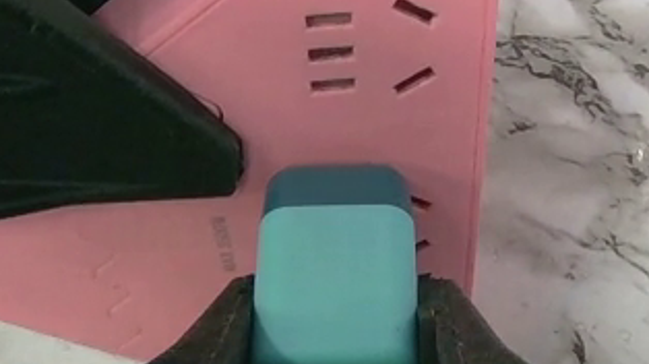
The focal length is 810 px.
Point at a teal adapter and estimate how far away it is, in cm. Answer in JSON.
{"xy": [335, 251], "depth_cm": 13.0}
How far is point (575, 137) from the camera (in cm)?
22.5
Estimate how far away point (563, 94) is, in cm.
22.8
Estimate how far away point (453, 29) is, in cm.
13.5
